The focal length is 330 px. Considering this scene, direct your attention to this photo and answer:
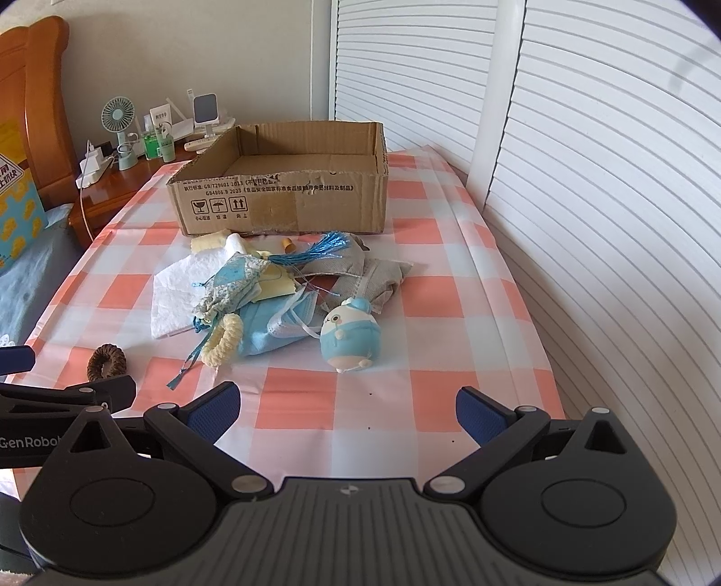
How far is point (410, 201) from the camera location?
17.61 inches

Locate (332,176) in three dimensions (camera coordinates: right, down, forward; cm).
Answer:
(-1.8, -13.7, 32.8)

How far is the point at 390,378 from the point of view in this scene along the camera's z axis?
0.25 m

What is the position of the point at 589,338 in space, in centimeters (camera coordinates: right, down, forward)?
(32.0, 3.8, 36.5)

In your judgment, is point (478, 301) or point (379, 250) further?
point (379, 250)

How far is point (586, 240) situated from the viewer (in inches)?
13.23

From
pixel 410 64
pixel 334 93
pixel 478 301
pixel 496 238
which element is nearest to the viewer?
pixel 478 301

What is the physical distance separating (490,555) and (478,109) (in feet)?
1.99

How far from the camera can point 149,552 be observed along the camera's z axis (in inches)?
1.34

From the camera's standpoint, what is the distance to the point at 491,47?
1.236 feet

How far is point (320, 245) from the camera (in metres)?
0.34

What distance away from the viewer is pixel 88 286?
324mm

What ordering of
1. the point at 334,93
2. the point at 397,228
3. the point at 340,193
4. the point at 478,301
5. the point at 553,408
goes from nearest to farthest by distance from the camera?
1. the point at 553,408
2. the point at 478,301
3. the point at 340,193
4. the point at 397,228
5. the point at 334,93

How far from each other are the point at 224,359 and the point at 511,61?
19.68 inches

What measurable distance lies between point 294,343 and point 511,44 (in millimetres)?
472

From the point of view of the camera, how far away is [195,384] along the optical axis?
24.5 cm

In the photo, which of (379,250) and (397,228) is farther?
(397,228)

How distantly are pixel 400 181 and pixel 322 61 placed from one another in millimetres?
776

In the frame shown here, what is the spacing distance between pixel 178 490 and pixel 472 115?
0.62 m

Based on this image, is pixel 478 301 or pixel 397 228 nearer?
pixel 478 301

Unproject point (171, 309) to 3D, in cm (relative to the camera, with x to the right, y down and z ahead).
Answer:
(-17.1, 0.0, 29.2)

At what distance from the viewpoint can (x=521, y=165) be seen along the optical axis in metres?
0.40

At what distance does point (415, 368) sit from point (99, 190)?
2.853ft
